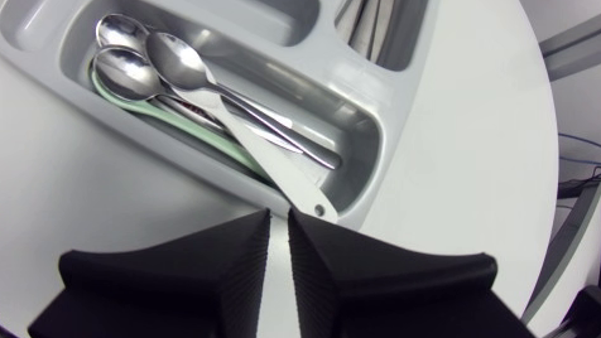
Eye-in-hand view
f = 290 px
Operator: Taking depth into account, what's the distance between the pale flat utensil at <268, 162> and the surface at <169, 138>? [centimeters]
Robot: 5 centimetres.
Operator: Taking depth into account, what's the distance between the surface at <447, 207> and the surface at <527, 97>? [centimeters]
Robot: 21 centimetres.
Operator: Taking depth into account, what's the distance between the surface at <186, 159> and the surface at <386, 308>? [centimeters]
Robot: 11 centimetres.
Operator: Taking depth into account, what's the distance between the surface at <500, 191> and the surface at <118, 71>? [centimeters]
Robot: 33 centimetres.
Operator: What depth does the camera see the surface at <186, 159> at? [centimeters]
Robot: 13 centimetres.
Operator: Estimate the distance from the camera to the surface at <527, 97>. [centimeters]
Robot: 27 centimetres.
